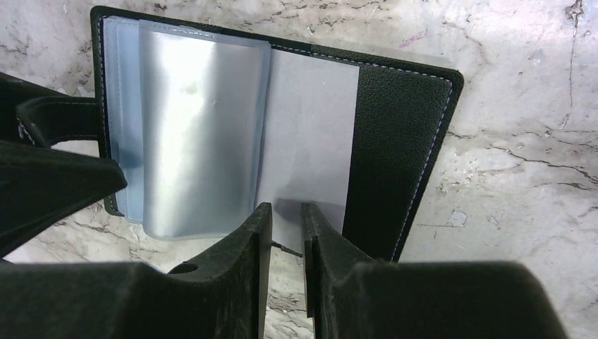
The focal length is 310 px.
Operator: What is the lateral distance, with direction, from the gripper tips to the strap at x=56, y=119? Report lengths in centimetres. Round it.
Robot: Left: 10 cm.
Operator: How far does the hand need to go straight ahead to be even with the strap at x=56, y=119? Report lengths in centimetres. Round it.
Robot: 2 cm.
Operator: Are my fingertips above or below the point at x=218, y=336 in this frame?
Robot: Above.
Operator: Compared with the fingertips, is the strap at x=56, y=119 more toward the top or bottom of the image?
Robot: Top.
